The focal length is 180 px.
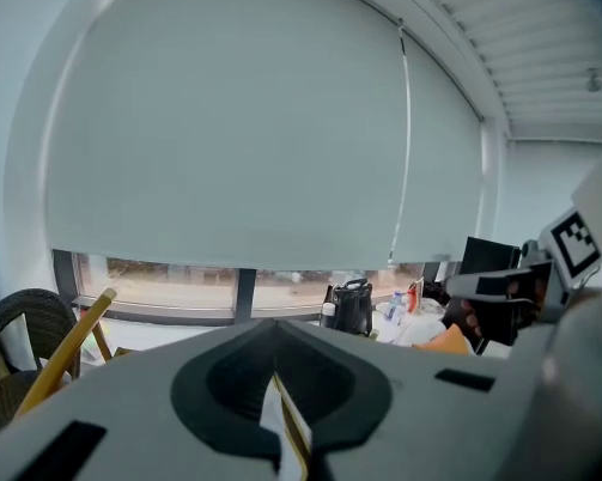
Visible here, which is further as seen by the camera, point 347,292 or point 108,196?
point 347,292

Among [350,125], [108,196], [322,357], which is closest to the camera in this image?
[322,357]

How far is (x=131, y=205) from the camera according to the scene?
460mm

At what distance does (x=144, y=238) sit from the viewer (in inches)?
19.88

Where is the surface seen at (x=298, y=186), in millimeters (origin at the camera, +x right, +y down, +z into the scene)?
(-7, -221, 716)

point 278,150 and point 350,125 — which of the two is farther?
point 350,125

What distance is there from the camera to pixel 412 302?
1.30 m

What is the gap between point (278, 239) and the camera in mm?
730

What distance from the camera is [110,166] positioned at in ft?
1.29

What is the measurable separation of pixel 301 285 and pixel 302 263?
42.1 centimetres

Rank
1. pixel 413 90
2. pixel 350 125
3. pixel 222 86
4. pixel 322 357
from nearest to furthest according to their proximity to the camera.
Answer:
pixel 322 357 < pixel 222 86 < pixel 350 125 < pixel 413 90

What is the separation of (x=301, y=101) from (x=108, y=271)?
1.28 metres

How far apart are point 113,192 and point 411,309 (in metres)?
1.89

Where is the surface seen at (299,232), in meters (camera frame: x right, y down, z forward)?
(-0.005, -0.033, 0.765)

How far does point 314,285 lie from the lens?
1222 millimetres

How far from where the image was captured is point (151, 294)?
29.55 inches

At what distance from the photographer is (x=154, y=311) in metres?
0.69

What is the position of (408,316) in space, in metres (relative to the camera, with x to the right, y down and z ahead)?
(0.814, 0.566, 1.240)

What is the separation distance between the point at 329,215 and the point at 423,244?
91.6 cm

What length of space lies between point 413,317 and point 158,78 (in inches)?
77.74

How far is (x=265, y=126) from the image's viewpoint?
60.3 cm

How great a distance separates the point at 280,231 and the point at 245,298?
35.1 cm

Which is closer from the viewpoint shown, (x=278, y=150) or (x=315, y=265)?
(x=278, y=150)
